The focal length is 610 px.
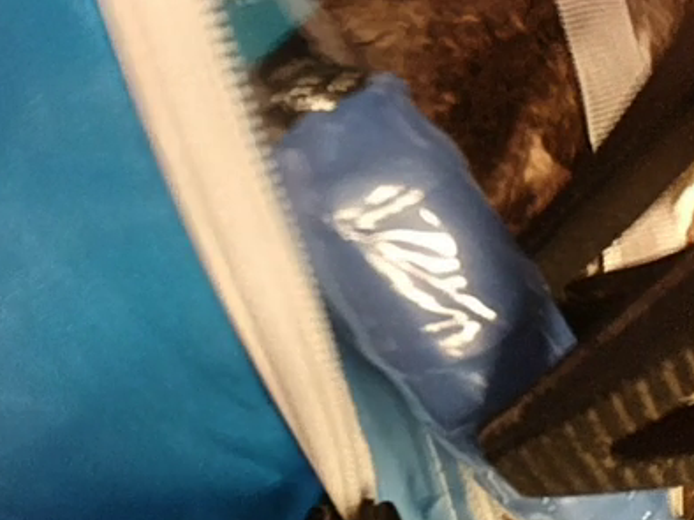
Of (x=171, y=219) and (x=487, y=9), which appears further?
(x=487, y=9)

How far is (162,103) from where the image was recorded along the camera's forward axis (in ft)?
0.220

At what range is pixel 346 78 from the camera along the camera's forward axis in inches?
2.53

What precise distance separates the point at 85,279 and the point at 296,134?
33 millimetres

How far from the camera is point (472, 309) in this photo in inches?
2.94

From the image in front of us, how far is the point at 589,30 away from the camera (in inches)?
4.62

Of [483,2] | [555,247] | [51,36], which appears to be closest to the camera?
[51,36]

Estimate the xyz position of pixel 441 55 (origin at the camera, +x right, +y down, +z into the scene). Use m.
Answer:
(0.018, -0.038, 0.107)

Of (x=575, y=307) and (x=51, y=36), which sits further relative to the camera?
(x=575, y=307)

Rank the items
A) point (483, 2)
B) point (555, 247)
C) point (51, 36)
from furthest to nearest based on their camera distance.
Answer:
point (483, 2), point (555, 247), point (51, 36)

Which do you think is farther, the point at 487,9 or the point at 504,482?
the point at 487,9

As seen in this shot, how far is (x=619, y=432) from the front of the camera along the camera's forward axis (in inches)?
2.62

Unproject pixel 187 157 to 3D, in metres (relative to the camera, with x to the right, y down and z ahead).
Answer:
(-0.019, -0.012, 0.069)

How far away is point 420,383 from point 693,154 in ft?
0.162

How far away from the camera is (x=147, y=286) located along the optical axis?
74mm

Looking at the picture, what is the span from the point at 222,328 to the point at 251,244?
0.013 meters

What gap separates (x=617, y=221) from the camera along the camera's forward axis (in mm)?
83

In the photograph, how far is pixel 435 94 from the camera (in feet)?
0.353

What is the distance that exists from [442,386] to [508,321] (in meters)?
0.012

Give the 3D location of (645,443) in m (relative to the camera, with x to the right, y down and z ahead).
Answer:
(0.039, 0.025, 0.071)

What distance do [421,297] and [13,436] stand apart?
0.187 feet

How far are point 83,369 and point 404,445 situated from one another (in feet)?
0.170

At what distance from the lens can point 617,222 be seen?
0.083 metres
